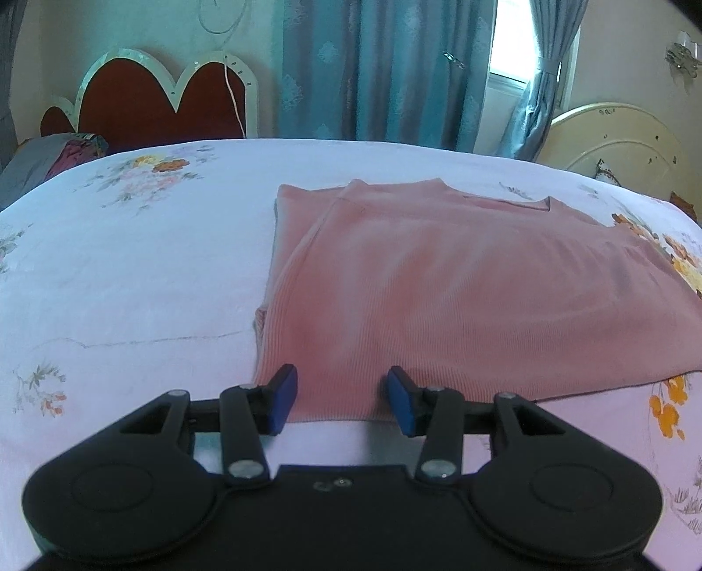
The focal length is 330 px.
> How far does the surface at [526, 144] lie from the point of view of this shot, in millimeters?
around 1175 mm
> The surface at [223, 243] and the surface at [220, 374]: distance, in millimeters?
around 129 mm
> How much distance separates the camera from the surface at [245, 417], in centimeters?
around 8 cm
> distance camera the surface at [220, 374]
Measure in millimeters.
around 158 mm
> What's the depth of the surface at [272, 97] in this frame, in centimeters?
around 121 cm
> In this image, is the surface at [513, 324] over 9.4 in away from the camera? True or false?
false
